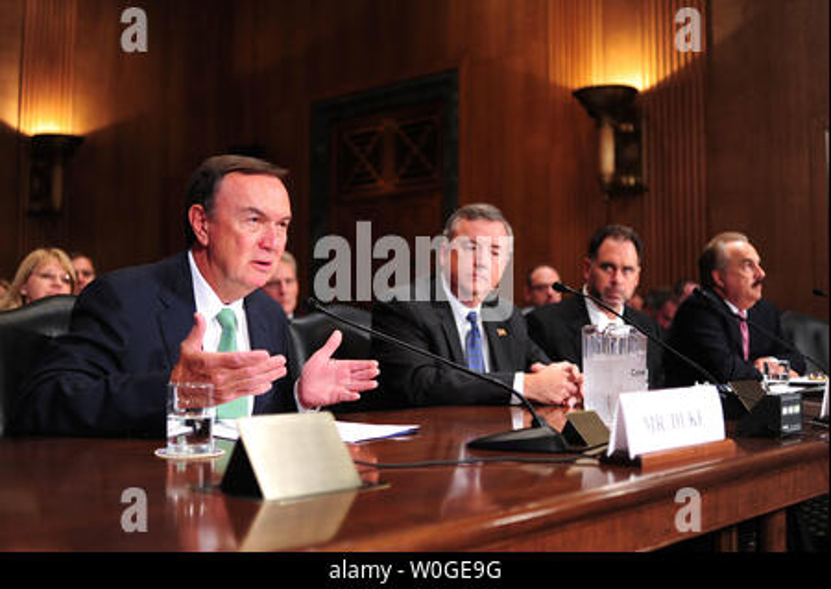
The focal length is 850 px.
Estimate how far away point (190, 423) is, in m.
1.26
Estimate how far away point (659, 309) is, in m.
5.27
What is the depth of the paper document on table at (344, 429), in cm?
152.0
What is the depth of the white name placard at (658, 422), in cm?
121.7
